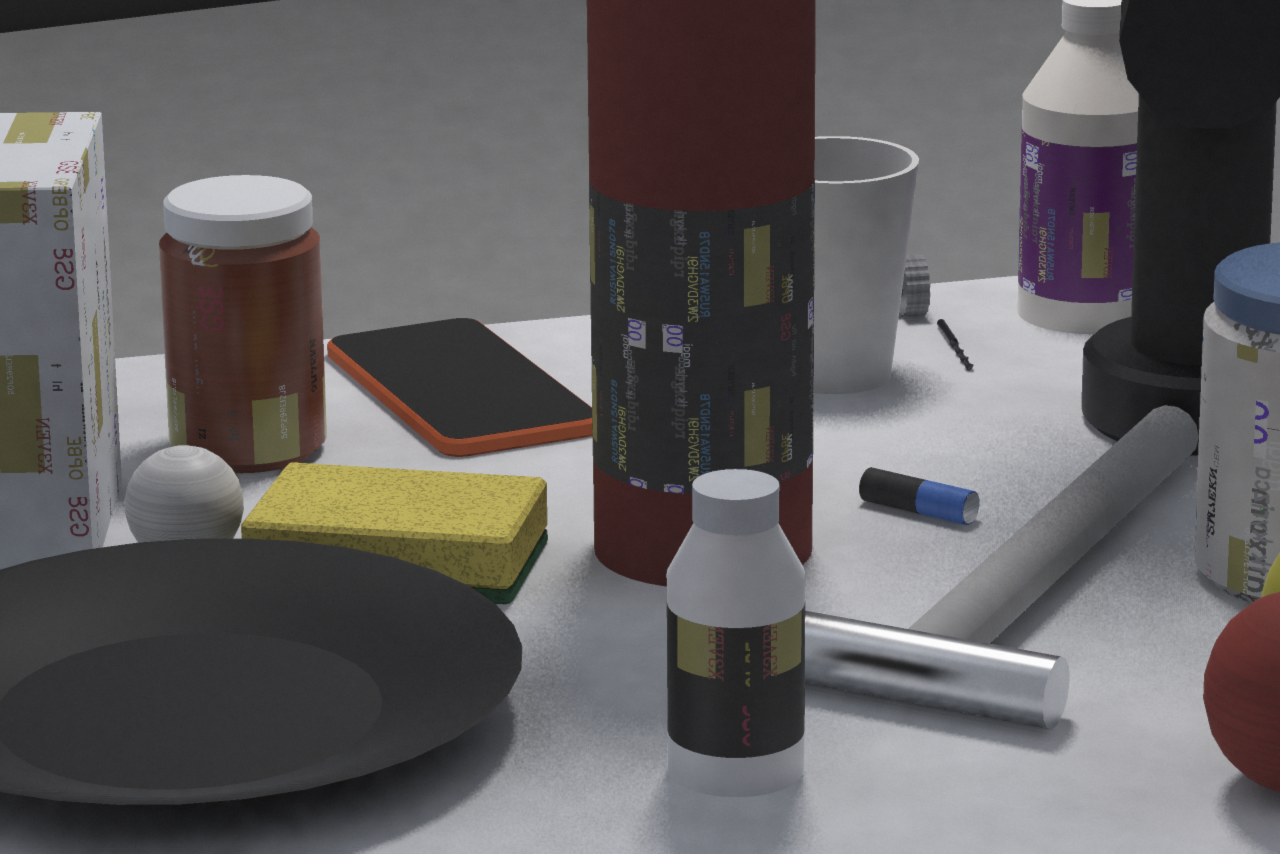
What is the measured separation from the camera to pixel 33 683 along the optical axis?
1528 mm

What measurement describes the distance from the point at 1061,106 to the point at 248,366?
0.41 meters

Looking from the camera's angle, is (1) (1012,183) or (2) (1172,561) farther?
(1) (1012,183)

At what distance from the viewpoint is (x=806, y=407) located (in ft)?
5.33

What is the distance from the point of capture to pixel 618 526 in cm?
162.8

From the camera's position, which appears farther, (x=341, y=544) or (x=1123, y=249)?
(x=1123, y=249)

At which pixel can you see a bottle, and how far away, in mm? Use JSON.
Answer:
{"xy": [1078, 178], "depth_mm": 1886}

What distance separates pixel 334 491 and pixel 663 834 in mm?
292

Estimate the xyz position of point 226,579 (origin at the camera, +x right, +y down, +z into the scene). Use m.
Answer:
(-0.160, 0.059, 1.596)

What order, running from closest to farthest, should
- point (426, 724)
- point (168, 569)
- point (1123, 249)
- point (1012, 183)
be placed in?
1. point (426, 724)
2. point (168, 569)
3. point (1123, 249)
4. point (1012, 183)

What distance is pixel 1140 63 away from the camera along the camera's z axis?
1.71 metres

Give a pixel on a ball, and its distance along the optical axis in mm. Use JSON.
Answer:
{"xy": [183, 497], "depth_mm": 1623}

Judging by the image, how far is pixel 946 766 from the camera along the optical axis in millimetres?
1462

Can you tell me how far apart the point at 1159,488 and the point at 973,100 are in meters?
3.29

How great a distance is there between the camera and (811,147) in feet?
5.22

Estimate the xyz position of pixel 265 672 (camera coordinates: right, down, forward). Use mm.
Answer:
(-140, 91, 1536)

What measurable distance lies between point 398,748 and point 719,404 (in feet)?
0.74

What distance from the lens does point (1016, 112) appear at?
16.158 ft

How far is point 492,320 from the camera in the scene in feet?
13.79
